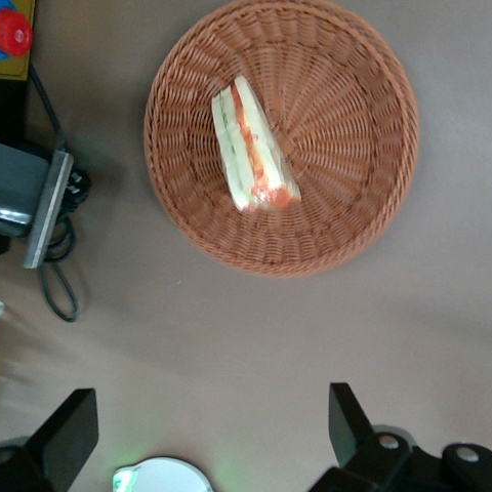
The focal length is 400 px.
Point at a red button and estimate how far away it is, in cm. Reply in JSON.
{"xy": [3, 27], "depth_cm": 38.1}
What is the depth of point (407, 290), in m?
0.528
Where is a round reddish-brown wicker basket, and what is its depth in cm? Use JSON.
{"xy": [352, 123], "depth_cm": 44.4}
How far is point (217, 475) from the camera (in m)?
0.677
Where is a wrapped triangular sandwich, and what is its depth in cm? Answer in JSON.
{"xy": [252, 150], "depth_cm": 38.1}
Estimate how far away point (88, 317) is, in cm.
58.6
